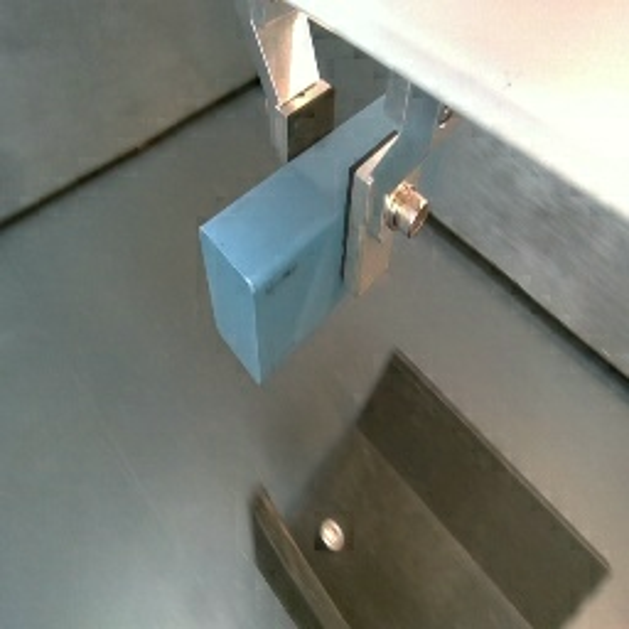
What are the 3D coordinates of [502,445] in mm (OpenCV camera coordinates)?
(117, 58, 229)

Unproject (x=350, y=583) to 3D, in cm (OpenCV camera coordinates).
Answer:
(2.1, 9.5, 18.3)

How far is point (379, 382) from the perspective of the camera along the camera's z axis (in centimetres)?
21.3

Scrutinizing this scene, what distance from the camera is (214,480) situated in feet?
0.678

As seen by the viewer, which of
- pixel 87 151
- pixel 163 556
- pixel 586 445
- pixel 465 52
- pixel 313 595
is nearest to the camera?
pixel 465 52

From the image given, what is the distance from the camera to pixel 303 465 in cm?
21.4

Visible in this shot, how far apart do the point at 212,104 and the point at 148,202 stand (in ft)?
0.356

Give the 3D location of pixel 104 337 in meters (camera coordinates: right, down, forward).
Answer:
(-0.128, 0.010, 0.241)

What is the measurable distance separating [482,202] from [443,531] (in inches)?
7.29

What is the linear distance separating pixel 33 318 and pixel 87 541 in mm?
120

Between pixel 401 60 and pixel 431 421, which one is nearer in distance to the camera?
pixel 401 60

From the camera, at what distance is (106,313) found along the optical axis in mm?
250

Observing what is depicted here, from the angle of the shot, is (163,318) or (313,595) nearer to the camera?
(313,595)

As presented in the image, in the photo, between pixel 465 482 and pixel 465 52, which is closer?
pixel 465 52

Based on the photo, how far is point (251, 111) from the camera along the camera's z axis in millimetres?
367

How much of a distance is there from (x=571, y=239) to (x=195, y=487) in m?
0.272

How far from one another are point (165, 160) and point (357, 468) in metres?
0.246

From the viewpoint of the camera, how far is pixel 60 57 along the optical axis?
0.283 metres

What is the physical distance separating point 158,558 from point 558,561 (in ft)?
0.619

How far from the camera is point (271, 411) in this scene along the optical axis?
0.228m

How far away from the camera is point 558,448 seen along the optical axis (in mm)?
232

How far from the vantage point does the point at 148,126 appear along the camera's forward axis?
324 mm

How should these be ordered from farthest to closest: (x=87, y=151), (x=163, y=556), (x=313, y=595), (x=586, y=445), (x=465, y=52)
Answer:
(x=87, y=151) → (x=586, y=445) → (x=163, y=556) → (x=313, y=595) → (x=465, y=52)
